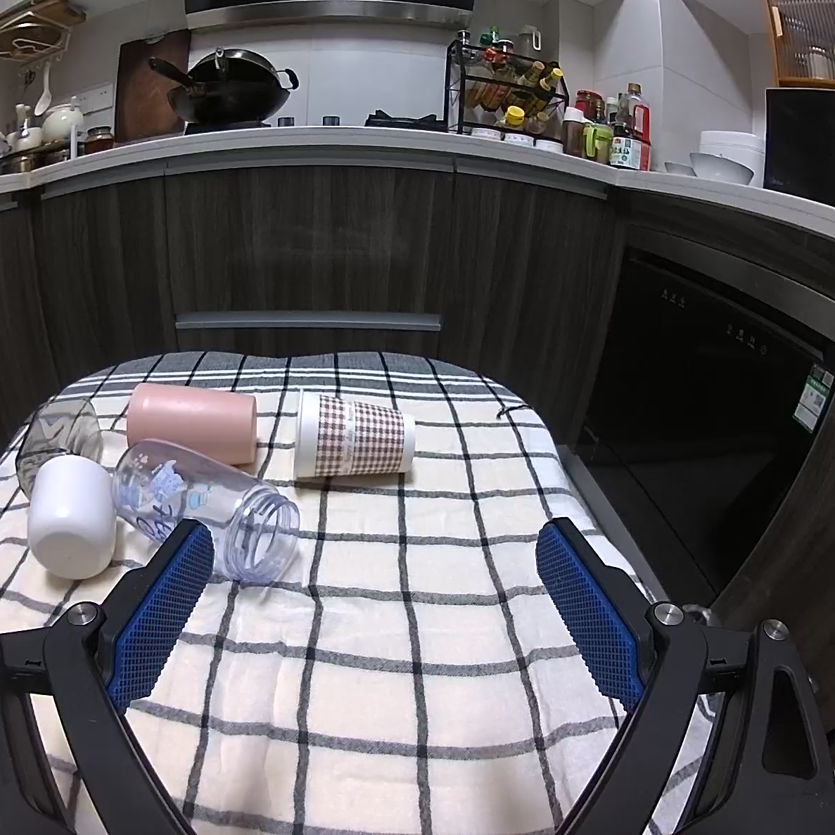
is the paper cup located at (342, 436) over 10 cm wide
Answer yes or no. No
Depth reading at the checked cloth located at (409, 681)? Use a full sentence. The distance from the camera to the checked cloth located at (409, 681) is 20.3 cm.
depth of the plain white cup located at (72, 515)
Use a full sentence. Looking through the camera, the plain white cup located at (72, 515) is about 21.6 cm away.
